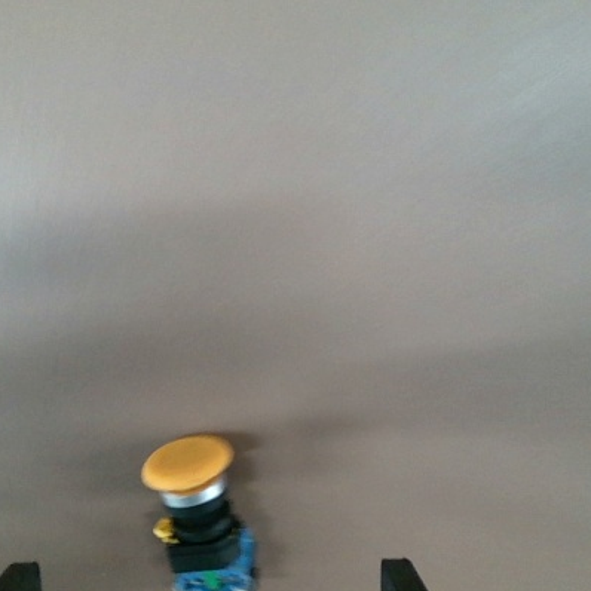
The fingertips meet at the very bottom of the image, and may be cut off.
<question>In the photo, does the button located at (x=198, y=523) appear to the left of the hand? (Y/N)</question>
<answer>Y</answer>
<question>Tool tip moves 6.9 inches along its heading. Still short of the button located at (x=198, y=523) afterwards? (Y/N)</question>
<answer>N</answer>
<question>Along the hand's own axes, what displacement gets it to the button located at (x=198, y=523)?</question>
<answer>left by 0.4 inches, down by 0.8 inches and forward by 3.2 inches</answer>
